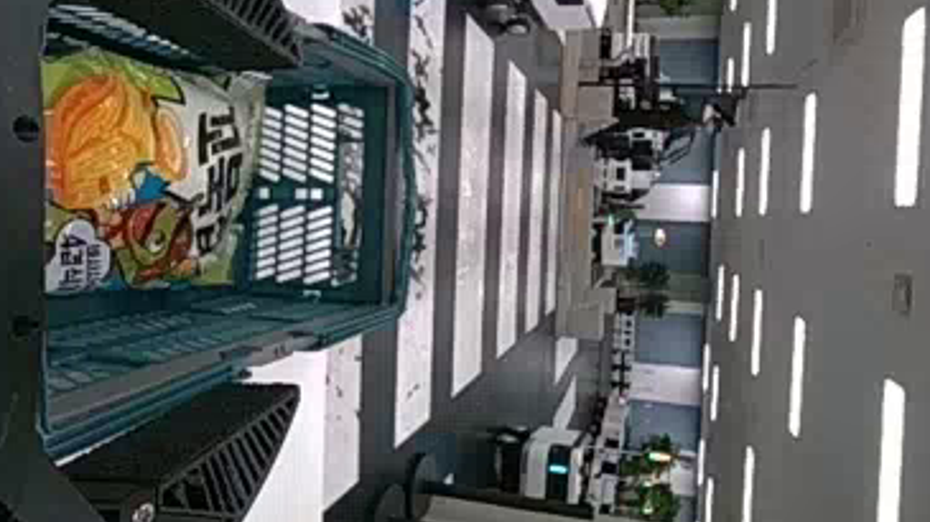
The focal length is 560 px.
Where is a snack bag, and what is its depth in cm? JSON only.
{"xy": [151, 128], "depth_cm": 33.1}
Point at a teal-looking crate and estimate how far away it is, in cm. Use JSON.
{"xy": [143, 347], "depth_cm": 30.5}
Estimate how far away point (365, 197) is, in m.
0.451
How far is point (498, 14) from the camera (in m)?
3.759
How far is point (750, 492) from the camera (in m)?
7.573
